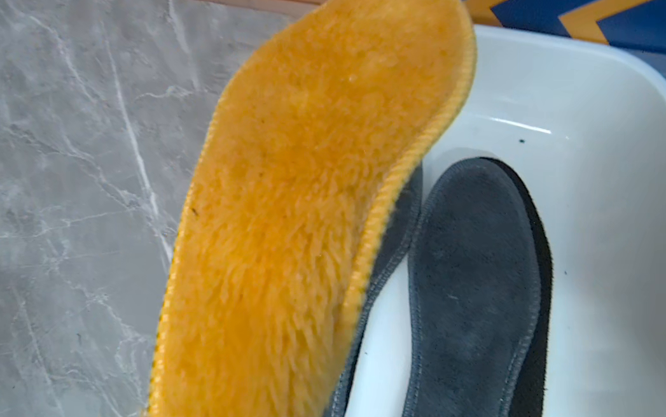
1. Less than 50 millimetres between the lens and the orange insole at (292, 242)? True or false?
false
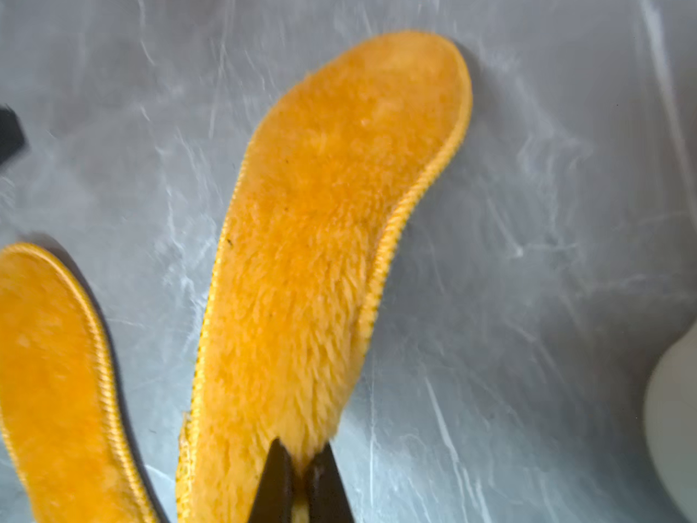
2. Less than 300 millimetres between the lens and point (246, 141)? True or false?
true
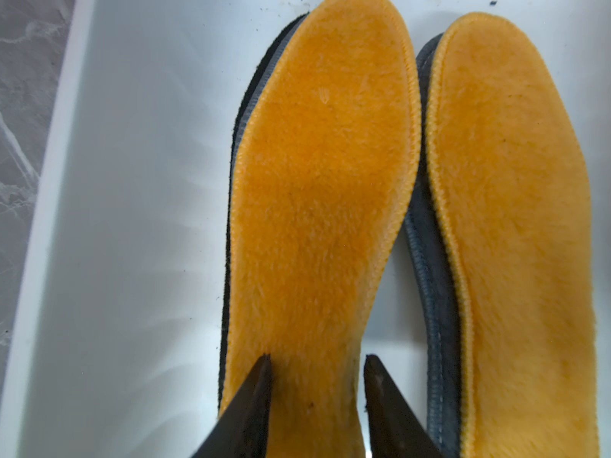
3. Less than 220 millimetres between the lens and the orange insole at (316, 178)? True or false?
true
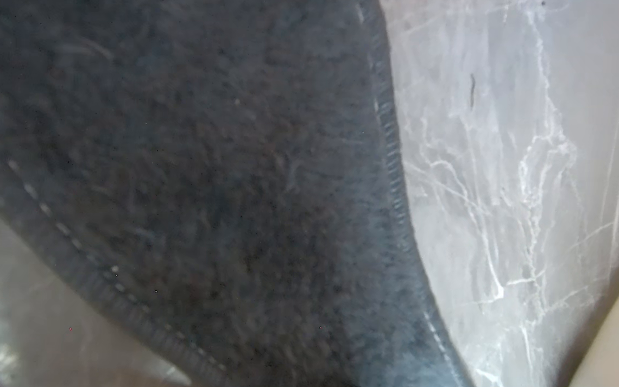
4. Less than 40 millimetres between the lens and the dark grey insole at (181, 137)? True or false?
false
